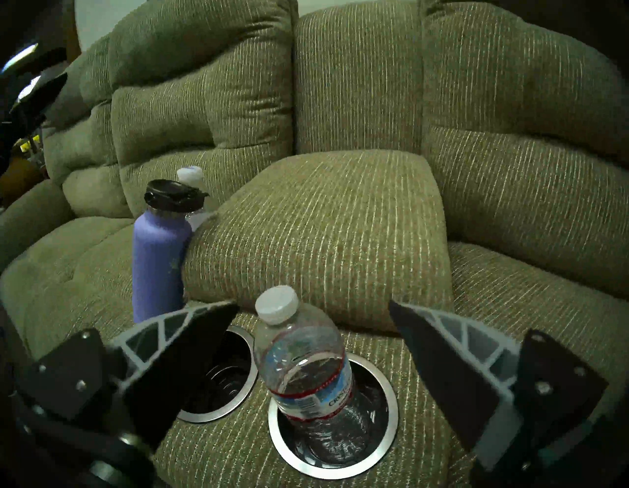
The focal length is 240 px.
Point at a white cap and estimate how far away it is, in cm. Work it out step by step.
Pixel: (278, 304)
Edge pixels: (258, 314), (296, 294)
Span in the image = sqrt((296 - 258)^2 + (314 - 294)^2) = 43 px
Actual span ≈ 2.6 cm
Depth = focal length * actual span / span in the image = 240 * 2.6 / 43 = 14.5 cm
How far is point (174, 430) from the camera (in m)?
0.178
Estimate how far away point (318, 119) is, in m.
0.538
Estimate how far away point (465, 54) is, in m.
0.315
